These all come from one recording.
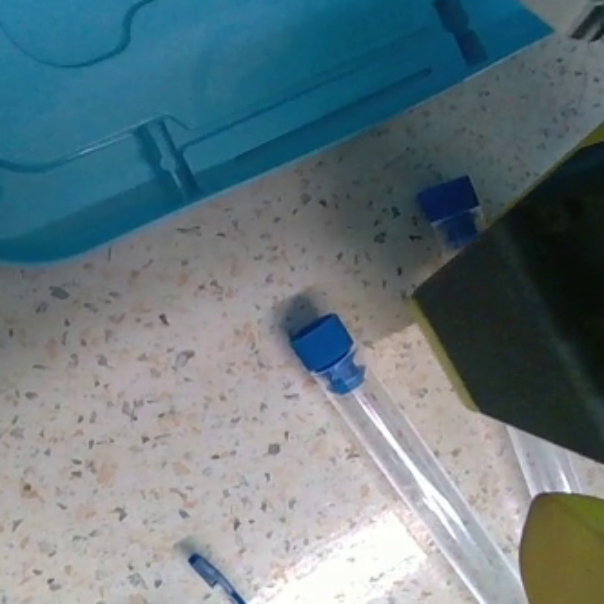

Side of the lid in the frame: left.
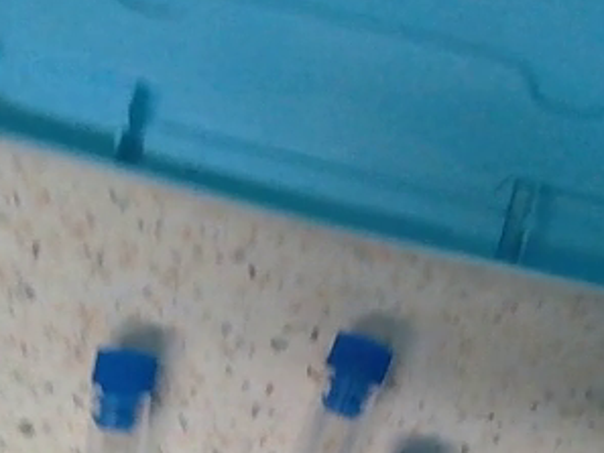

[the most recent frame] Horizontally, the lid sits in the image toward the right.
